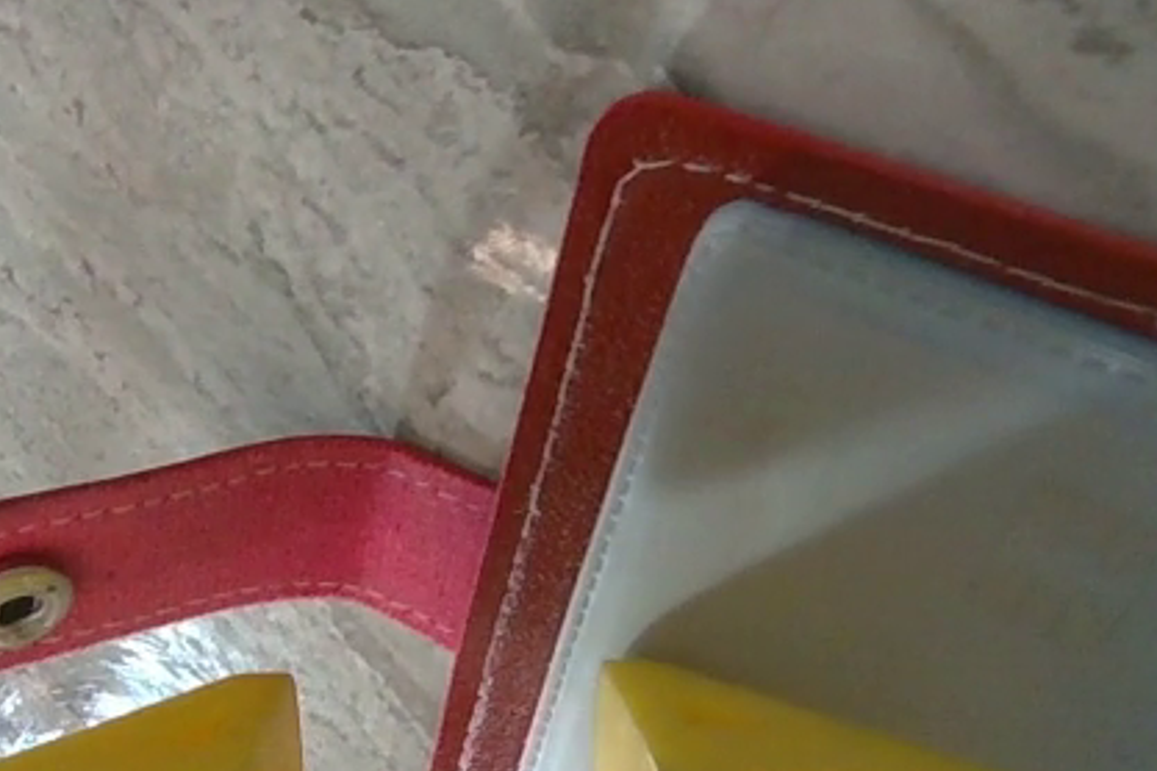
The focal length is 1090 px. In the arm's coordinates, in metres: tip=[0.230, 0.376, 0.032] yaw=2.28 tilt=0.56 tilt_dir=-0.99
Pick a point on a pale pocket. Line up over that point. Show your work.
Pale pocket: pixel (933, 503)
Going straight down, the gripper lands at: (507, 649)
Error right in the picture ≈ 0.033 m
Error up in the picture ≈ 0.027 m
Picture right, in the arm's axes = (cos(yaw), sin(yaw)) = (cos(2.28), sin(2.28)) = (-0.651, 0.759)
Picture up, in the arm's axes = (-sin(yaw), cos(yaw)) = (-0.759, -0.651)
Move = error right × picture right + error up × picture up = 0.033 × (-0.651, 0.759) + 0.027 × (-0.759, -0.651) = (-0.042, 0.007) m
New position = tip + move = (0.230, 0.376) + (-0.042, 0.007) = (0.188, 0.383) m
Length of the move = √((-0.042)² + 0.007²) = 0.043 m
Already lined up (within 0.02 m)? 0.043 ≥ 0.02, so no
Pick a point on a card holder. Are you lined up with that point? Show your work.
Card holder: pixel (559, 392)
Going straight down, the gripper lands at: (507, 649)
Error right in the picture ≈ 0.004 m
Error up in the picture ≈ 0.028 m
Picture right, in the arm's axes = (cos(yaw), sin(yaw)) = (cos(2.28), sin(2.28)) = (-0.651, 0.759)
Picture up, in the arm's axes = (-sin(yaw), cos(yaw)) = (-0.759, -0.651)
Move = error right × picture right + error up × picture up = 0.004 × (-0.651, 0.759) + 0.028 × (-0.759, -0.651) = (-0.024, -0.015) m
New position = tip + move = (0.230, 0.376) + (-0.024, -0.015) = (0.206, 0.361) m
Length of the move = √((-0.024)² + (-0.015)²) = 0.028 m
Lined up (within 0.02 m)? 0.028 ≥ 0.02, so no
